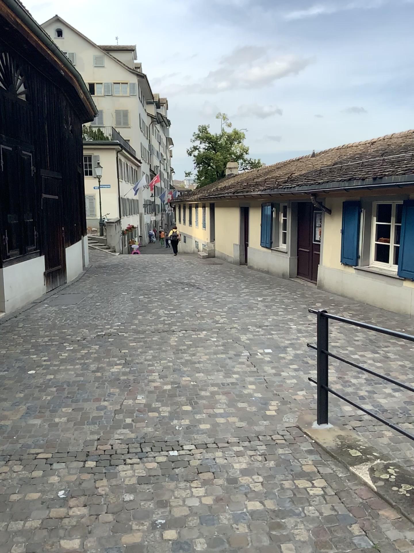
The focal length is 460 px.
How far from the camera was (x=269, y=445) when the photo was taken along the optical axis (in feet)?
11.7

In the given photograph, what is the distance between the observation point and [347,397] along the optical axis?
4559 mm

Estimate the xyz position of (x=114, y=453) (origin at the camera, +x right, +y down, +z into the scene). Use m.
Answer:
(-0.68, 1.35, 3.38)

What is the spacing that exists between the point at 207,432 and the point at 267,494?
1005 mm

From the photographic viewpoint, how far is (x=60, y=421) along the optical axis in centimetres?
391

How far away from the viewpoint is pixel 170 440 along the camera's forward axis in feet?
11.8

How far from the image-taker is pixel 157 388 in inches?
183

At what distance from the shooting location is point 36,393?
4512mm

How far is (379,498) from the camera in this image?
2787mm

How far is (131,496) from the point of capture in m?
2.82

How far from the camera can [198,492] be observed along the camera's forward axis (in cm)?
286

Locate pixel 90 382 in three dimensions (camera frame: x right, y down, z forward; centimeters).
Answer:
(-121, 117, 479)

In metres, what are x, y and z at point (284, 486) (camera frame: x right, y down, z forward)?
(0.50, 1.38, 2.94)

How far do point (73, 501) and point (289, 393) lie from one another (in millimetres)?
2543
